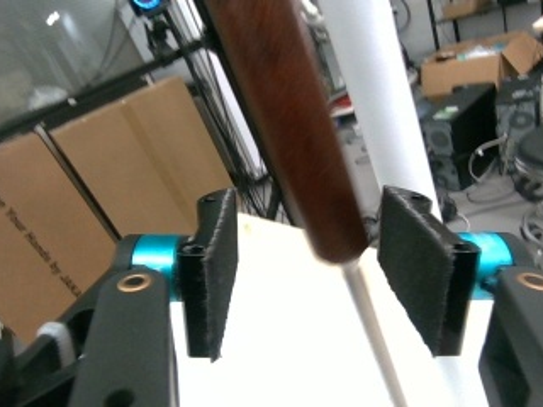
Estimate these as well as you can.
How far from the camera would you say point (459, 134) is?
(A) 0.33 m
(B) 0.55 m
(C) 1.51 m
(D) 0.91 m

C

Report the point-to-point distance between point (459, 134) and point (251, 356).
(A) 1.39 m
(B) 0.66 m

A

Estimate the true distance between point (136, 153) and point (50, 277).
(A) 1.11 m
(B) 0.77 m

B

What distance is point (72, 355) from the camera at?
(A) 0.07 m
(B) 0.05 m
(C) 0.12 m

A

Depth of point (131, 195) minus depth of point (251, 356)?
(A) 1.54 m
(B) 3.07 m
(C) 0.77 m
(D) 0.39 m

A

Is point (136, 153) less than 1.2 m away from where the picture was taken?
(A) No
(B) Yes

A

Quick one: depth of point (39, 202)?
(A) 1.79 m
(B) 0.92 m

A

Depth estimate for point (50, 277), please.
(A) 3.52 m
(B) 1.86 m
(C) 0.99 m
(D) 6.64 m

B

